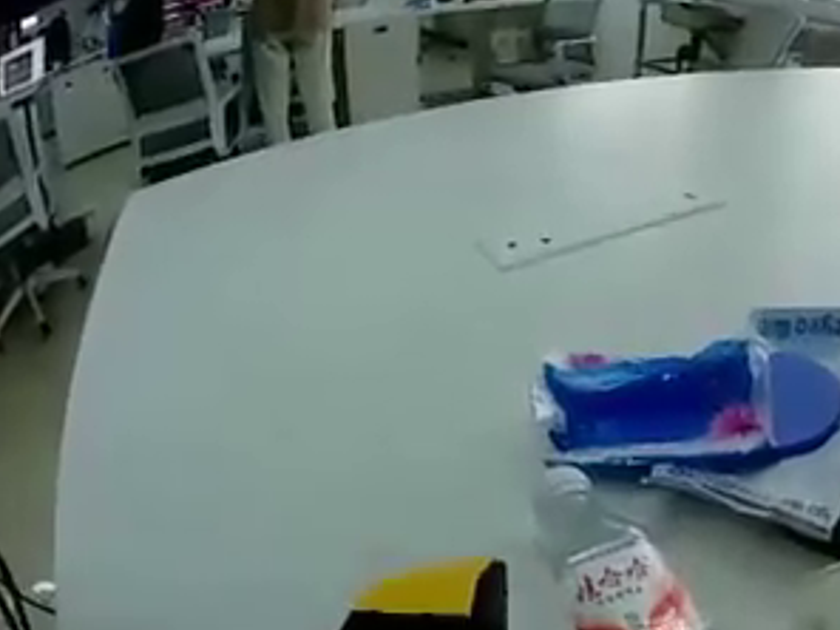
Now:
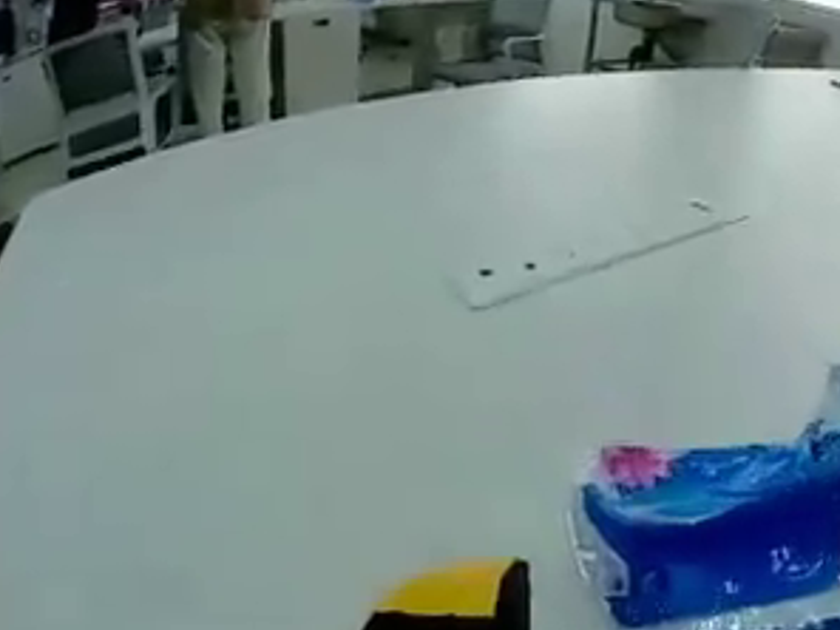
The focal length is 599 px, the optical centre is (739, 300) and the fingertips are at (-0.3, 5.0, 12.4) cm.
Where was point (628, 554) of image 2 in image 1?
[568, 408]
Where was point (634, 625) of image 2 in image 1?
[565, 450]
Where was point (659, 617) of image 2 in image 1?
[583, 446]
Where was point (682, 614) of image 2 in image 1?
[598, 446]
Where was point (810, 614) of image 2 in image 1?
[677, 451]
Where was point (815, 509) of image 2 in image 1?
[695, 389]
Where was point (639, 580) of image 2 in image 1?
[574, 426]
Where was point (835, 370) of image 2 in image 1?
[754, 312]
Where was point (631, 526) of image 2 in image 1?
[573, 391]
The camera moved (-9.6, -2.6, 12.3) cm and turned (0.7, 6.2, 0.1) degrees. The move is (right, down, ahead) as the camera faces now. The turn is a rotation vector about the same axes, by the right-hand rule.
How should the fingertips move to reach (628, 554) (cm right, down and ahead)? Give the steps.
Match in image 1: (568, 408)
Lens distortion: too large to triangulate
Depth ≈ 20.8 cm
Right of the camera ≈ -4.2 cm
Down from the camera ≈ 9.5 cm
Offset = (right, down, depth) - fingertips = (-4.2, 9.5, 20.8) - (-0.3, 5.0, 12.4) = (-3.9, 4.5, 8.4) cm
Between the fingers? no
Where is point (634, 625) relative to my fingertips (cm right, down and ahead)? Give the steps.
Match in image 1: (565, 450)
Lens distortion: too large to triangulate
Depth ≈ 18.9 cm
Right of the camera ≈ -3.8 cm
Down from the camera ≈ 11.6 cm
Offset = (right, down, depth) - fingertips = (-3.8, 11.6, 18.9) - (-0.3, 5.0, 12.4) = (-3.5, 6.6, 6.5) cm
Between the fingers? no
